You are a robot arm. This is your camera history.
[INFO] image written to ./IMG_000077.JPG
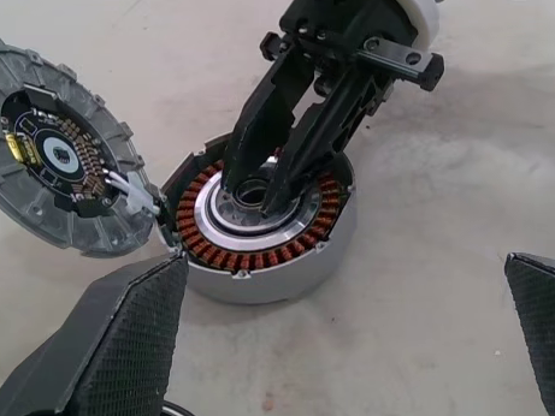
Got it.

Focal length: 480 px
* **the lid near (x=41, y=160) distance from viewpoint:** 18.1 centimetres
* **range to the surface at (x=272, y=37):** 24.1 centimetres
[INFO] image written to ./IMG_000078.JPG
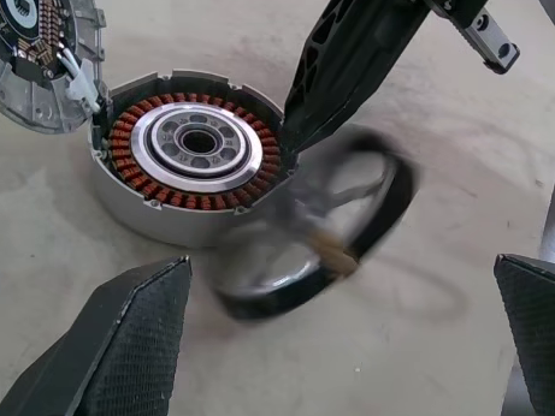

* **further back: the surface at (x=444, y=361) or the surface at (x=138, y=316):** The surface at (x=444, y=361)
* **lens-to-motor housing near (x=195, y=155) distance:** 21.4 centimetres
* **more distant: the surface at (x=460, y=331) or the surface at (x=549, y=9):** The surface at (x=460, y=331)
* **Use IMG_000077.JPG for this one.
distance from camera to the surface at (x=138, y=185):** 21.7 centimetres
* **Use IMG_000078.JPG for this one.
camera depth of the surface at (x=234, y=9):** 35.2 centimetres
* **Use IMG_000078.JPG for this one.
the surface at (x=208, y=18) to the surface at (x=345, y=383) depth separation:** 14.7 centimetres
